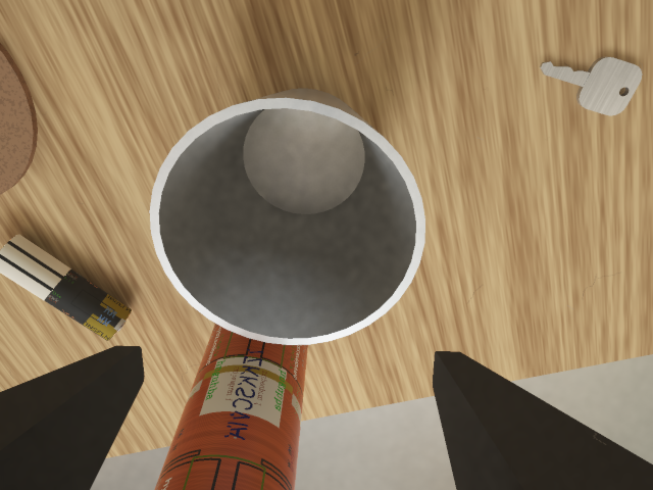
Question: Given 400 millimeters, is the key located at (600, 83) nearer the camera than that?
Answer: yes

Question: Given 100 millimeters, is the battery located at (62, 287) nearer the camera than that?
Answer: no

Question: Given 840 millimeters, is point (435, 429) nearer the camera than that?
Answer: no

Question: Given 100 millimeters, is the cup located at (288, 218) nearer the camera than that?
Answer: no

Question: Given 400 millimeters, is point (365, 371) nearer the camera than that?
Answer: yes

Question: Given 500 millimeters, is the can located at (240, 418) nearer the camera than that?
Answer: yes

